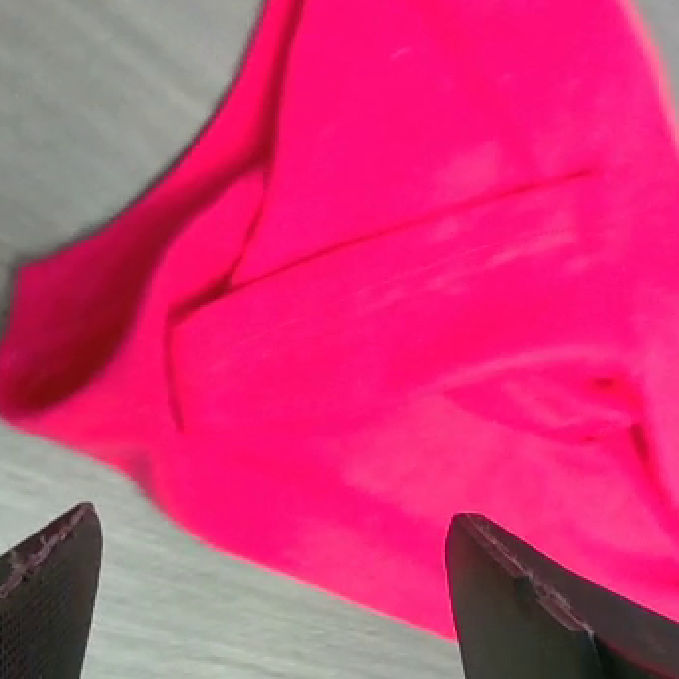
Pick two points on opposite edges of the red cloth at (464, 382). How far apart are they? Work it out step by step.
Actual span ≈ 23.5 cm
Edges: (338, 594), (653, 66)
Apparent span = √((653 - 338)² + (594 - 66)²) = 615 px
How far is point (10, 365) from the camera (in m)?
0.196
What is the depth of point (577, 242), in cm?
28.7
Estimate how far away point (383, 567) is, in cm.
30.2
